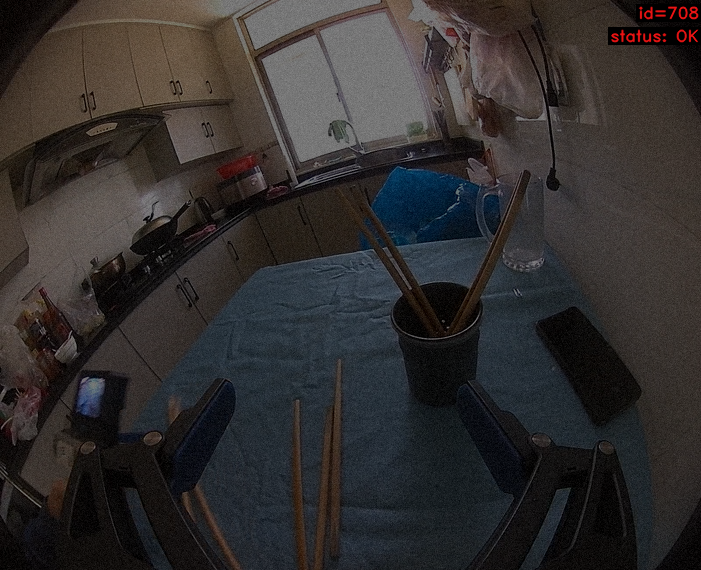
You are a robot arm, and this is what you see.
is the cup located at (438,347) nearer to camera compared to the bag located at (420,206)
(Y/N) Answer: Y.
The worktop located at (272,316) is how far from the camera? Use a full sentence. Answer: In camera coordinates, the worktop located at (272,316) has a depth of 19.4 inches.
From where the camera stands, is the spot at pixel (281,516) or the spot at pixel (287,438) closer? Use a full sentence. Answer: Out of the spot at pixel (281,516) and the spot at pixel (287,438), closest to the camera is the spot at pixel (281,516).
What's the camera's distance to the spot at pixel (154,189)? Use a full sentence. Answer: The spot at pixel (154,189) lies at roughly 54.9 inches from the camera.
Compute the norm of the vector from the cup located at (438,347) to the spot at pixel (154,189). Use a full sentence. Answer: The Euclidean distance from the cup located at (438,347) to the spot at pixel (154,189) measures 79.4 inches.
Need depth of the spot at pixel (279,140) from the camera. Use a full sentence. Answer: The z-distance from the camera to the spot at pixel (279,140) is 71.3 inches.
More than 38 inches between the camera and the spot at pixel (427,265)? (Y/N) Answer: N.
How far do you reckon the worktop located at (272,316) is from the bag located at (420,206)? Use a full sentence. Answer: The distance from the worktop located at (272,316) to the bag located at (420,206) is 21.8 inches.
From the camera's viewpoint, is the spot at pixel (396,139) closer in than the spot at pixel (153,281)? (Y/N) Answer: N.
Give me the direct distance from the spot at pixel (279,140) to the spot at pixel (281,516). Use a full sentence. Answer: The distance separating the spot at pixel (279,140) and the spot at pixel (281,516) is roughly 88.7 inches.
